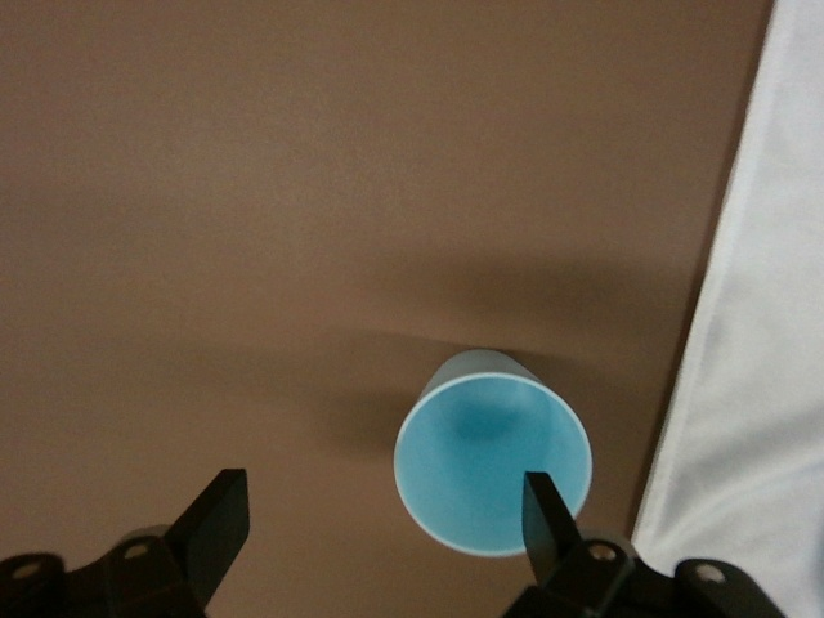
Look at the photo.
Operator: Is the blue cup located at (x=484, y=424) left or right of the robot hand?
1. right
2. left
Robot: 1
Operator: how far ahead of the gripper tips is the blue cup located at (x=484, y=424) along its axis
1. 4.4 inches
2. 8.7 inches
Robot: 1
